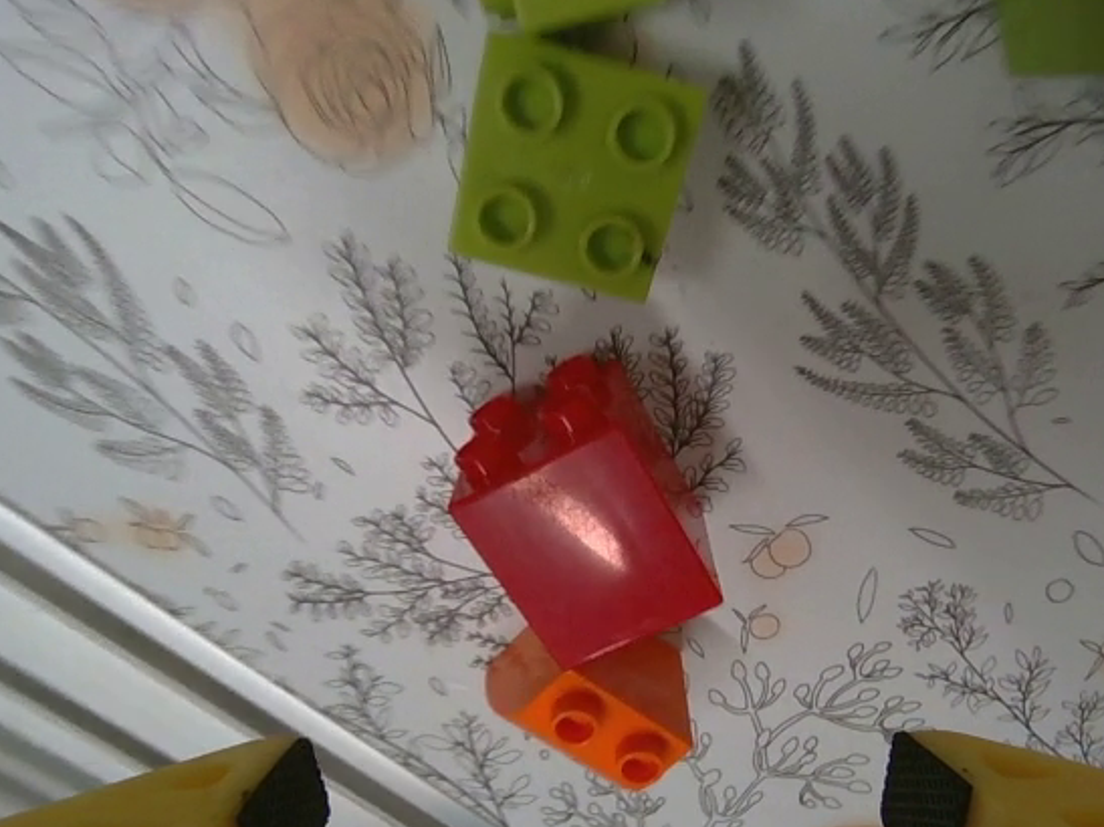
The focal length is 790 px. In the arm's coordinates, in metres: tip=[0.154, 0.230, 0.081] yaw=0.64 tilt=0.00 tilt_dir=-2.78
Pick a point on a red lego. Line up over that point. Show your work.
Red lego: at (586, 523)
Where the gripper would land: (600, 585)
Offset right in the image ≈ -0.002 m
Offset up in the image ≈ 0.011 m
Image right, in the arm's axes = (cos(yaw), sin(yaw)) = (cos(0.64), sin(0.64)) = (0.802, 0.597)
Image up, in the arm's axes = (-sin(yaw), cos(yaw)) = (-0.597, 0.802)
Move = offset right × image right + offset up × image up = -0.002 × (0.802, 0.597) + 0.011 × (-0.597, 0.802) = (-0.008, 0.008) m
New position = tip + move = (0.154, 0.230) + (-0.008, 0.008) = (0.146, 0.238) m
Distance to move = √((-0.008)² + 0.008²) = 0.011 m
Already lined up (within 0.02 m)? 0.011 < 0.02, so yes
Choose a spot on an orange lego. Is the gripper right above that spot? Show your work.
Orange lego: at (600, 723)
Where the gripper would land: (600, 585)
Offset right in the image ≈ 0.000 m
Offset up in the image ≈ -0.034 m
Image right, in the arm's axes = (cos(yaw), sin(yaw)) = (cos(0.64), sin(0.64)) = (0.802, 0.597)
Image up, in the arm's axes = (-sin(yaw), cos(yaw)) = (-0.597, 0.802)
Move = offset right × image right + offset up × image up = 0.000 × (0.802, 0.597) + (-0.034) × (-0.597, 0.802) = (0.020, -0.027) m
New position = tip + move = (0.154, 0.230) + (0.020, -0.027) = (0.174, 0.203) m
Distance to move = √(0.020² + (-0.027)²) = 0.034 m
Lined up (within 0.02 m)? 0.034 ≥ 0.02, so no
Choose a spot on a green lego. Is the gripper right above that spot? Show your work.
Green lego: at (574, 170)
Where the gripper would land: (600, 585)
Offset right in the image ≈ -0.003 m
Offset up in the image ≈ 0.063 m
Image right, in the arm's axes = (cos(yaw), sin(yaw)) = (cos(0.64), sin(0.64)) = (0.802, 0.597)
Image up, in the arm's axes = (-sin(yaw), cos(yaw)) = (-0.597, 0.802)
Move = offset right × image right + offset up × image up = -0.003 × (0.802, 0.597) + 0.063 × (-0.597, 0.802) = (-0.040, 0.049) m
New position = tip + move = (0.154, 0.230) + (-0.040, 0.049) = (0.114, 0.279) m
Distance to move = √((-0.040)² + 0.049²) = 0.063 m
Lined up (within 0.02 m)? 0.063 ≥ 0.02, so no
